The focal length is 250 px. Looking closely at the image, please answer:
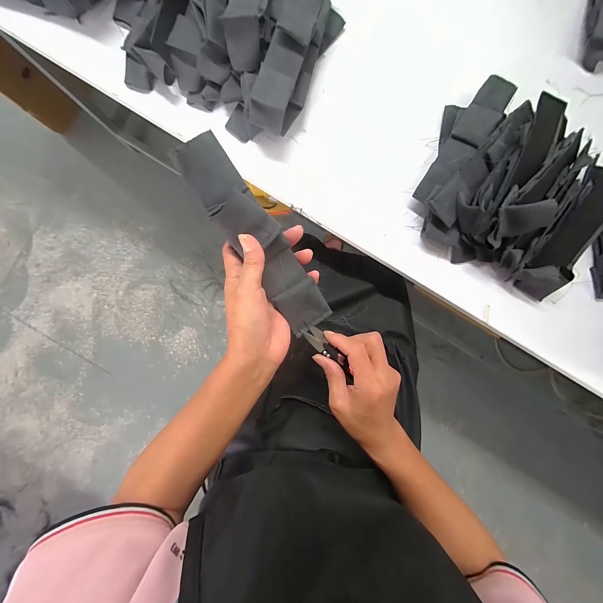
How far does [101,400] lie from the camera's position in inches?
48.79

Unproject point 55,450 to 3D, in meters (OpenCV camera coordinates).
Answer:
(-1.213, 0.731, 1.255)

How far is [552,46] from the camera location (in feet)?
1.319

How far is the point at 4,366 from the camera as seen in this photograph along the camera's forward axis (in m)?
1.260

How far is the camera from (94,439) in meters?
1.209

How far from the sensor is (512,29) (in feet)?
1.371

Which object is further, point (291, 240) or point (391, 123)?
point (391, 123)

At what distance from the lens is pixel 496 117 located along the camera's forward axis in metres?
0.351

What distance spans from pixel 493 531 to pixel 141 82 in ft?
6.514

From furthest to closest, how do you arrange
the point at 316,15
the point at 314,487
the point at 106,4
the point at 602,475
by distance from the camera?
the point at 602,475, the point at 106,4, the point at 316,15, the point at 314,487

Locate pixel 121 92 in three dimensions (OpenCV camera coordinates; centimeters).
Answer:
(-27.3, -31.7, 38.7)

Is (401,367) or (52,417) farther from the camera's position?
(52,417)

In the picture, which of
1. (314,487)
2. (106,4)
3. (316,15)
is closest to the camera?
(314,487)

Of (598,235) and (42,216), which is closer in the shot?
(598,235)

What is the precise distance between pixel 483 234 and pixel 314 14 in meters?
0.370

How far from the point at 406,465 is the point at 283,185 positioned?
0.396 meters

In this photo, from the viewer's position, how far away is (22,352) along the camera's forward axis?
4.047 ft

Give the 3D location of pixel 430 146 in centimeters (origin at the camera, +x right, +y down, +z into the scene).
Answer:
(19.7, -23.7, 39.0)

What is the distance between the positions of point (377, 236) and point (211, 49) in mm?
336

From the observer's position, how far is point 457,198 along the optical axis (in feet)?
1.120

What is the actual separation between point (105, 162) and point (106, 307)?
0.698m

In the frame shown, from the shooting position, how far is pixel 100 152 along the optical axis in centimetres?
118.8

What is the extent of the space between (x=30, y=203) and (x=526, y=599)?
190.6 centimetres
